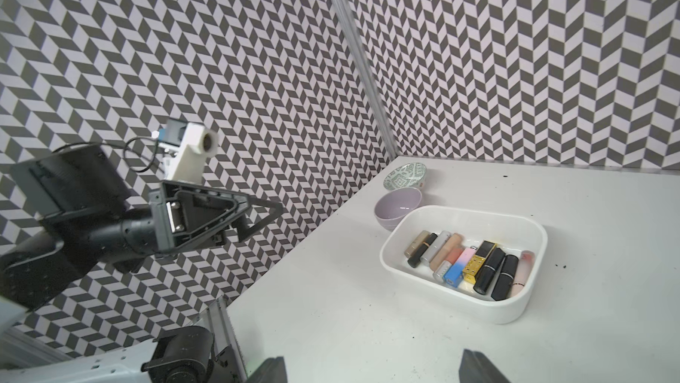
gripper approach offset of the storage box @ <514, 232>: 28.1 centimetres.
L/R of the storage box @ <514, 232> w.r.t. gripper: Right.
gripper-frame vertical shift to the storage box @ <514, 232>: Down 10.3 centimetres.
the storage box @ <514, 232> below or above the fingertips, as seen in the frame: Above.
